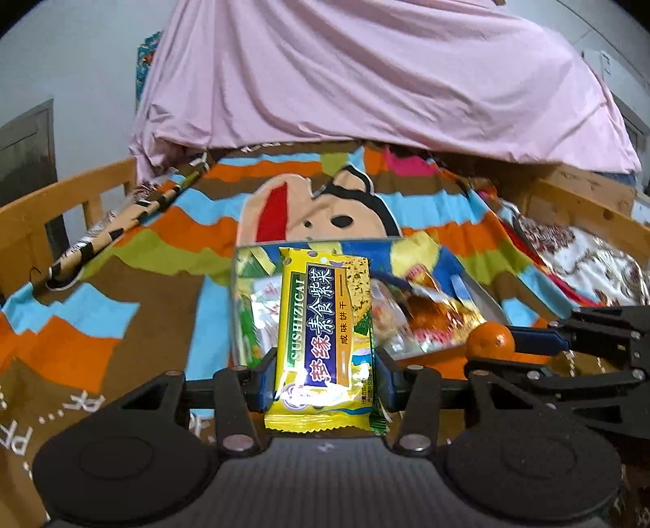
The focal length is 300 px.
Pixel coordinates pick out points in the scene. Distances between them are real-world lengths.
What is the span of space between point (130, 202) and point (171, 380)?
58.0cm

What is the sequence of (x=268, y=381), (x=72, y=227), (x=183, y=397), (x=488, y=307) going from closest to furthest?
1. (x=183, y=397)
2. (x=268, y=381)
3. (x=488, y=307)
4. (x=72, y=227)

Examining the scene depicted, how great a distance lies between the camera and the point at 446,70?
583mm

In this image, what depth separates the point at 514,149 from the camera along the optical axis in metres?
0.63

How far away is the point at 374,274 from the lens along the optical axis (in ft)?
1.40

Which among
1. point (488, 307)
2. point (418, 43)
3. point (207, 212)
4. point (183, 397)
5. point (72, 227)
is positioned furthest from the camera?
point (72, 227)

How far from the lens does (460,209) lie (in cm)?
60.4

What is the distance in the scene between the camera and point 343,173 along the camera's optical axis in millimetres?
585

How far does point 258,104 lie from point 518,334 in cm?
79.5

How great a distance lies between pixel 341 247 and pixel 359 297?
1.119ft

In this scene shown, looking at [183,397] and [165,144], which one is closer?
[183,397]

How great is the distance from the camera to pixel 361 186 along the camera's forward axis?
598mm

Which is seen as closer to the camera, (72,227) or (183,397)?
(183,397)

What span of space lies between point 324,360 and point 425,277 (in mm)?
294

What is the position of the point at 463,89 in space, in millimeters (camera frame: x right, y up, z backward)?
(340, 482, -583)

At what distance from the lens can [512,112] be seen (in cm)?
58.1

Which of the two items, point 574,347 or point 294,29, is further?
point 294,29

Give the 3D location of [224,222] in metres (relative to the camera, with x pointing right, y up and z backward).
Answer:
(-0.178, 0.104, -0.493)

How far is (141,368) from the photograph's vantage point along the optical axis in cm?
22.6

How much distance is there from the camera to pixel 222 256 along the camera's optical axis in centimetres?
43.2

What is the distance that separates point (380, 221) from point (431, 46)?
1.740 ft

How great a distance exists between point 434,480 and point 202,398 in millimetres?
75

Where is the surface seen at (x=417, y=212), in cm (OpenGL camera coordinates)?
(18.5, 14.4, -58.7)
